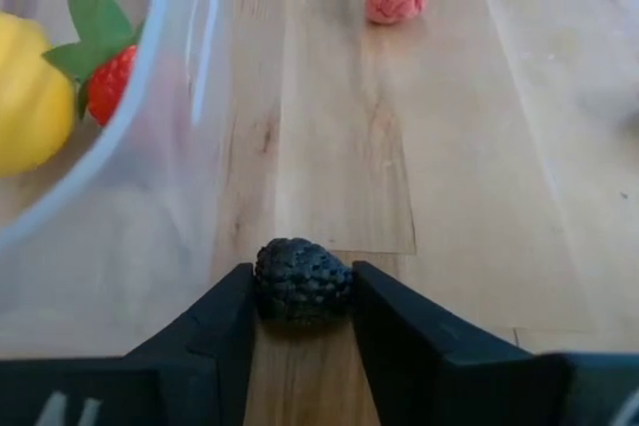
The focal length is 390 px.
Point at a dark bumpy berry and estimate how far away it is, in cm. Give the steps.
Position in the image: (302, 282)
Edge pixels: (303, 238), (303, 324)
Apparent size = 324 - 238 = 86 px
Actual size ≈ 2.2 cm
Depth = focal length * actual size / apparent size = 390 * 2.2 / 86 = 10.0 cm
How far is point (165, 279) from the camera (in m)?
0.114
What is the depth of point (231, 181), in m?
0.131
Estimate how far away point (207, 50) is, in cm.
16.0
